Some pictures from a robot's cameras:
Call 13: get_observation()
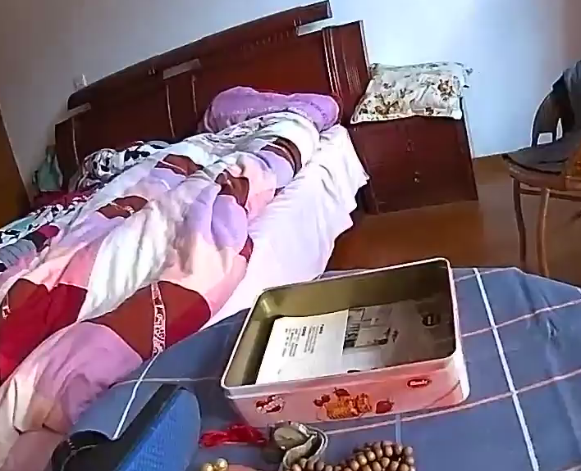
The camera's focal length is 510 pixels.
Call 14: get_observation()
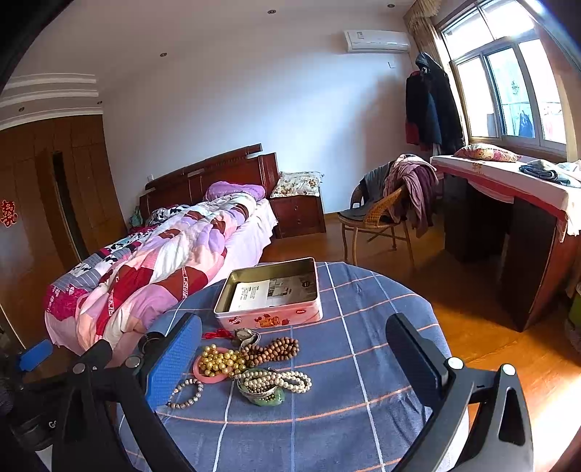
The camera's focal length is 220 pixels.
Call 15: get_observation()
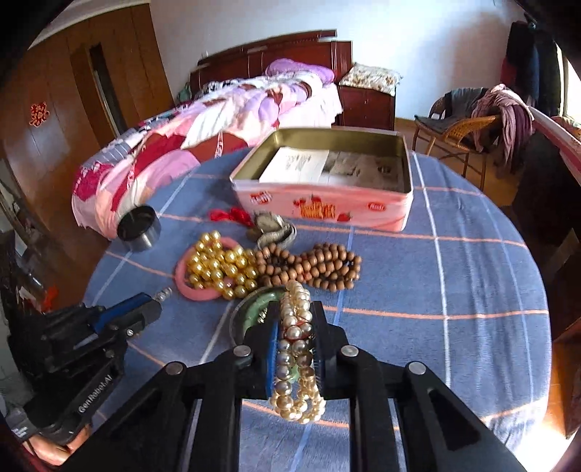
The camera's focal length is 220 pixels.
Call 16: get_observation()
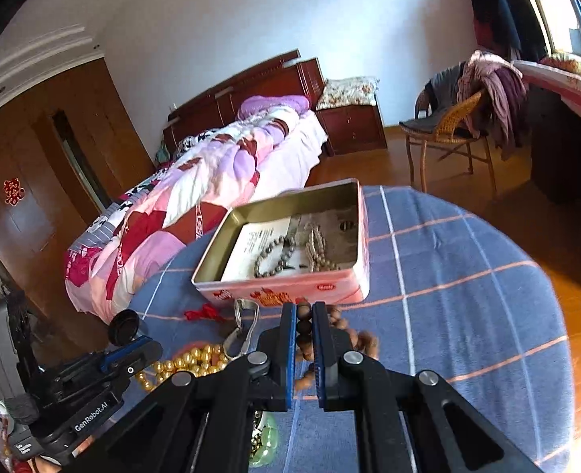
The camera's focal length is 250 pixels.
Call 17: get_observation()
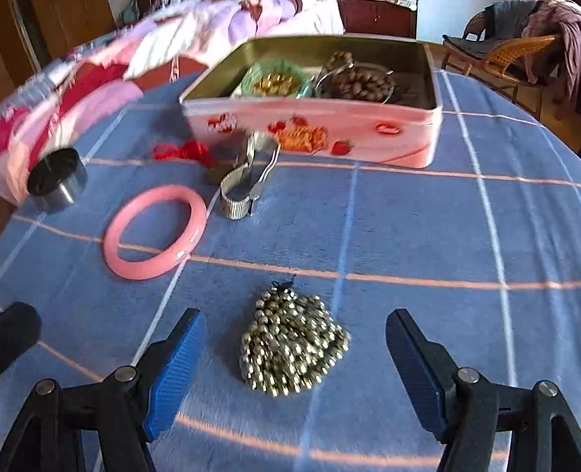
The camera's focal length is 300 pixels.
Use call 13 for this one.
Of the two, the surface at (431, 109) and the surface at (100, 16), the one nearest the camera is the surface at (431, 109).
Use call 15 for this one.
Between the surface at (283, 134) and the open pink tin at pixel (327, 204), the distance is 0.18 m.
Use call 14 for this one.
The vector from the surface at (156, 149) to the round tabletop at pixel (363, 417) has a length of 3.40 m.
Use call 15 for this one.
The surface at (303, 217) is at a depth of 0.25 m.
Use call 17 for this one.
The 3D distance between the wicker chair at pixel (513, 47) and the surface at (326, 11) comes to 1.18 m.
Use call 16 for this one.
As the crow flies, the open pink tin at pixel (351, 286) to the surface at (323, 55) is 2.37 m.
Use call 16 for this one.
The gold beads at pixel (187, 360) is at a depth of 0.22 m.
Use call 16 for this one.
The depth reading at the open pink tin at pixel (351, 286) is 0.21 m.
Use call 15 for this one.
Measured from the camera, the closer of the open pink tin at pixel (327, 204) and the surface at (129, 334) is the surface at (129, 334).
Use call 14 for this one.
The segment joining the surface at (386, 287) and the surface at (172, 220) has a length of 1.67 m.
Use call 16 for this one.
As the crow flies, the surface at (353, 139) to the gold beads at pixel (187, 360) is 2.09 m.
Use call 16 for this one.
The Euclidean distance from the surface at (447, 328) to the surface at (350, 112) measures 2.00 m.
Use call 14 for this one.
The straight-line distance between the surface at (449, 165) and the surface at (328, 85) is 1.72 m.
